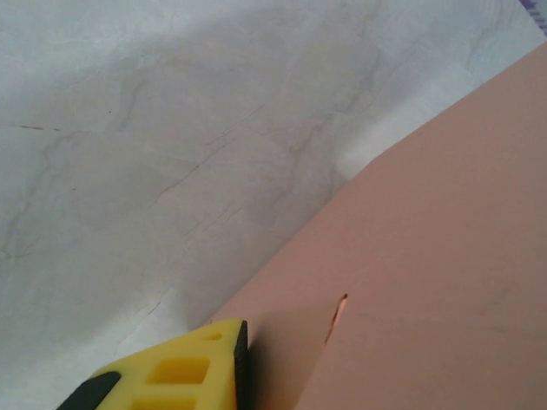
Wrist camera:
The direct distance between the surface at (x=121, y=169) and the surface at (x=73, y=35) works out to 3.6 in.
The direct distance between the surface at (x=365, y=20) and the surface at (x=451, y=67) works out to 4.3 in.
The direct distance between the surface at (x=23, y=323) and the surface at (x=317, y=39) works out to 11.0 in.
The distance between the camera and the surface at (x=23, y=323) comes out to 5.9 in.
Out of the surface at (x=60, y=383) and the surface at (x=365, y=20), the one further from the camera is the surface at (x=365, y=20).
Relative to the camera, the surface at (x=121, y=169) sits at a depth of 7.5 in.
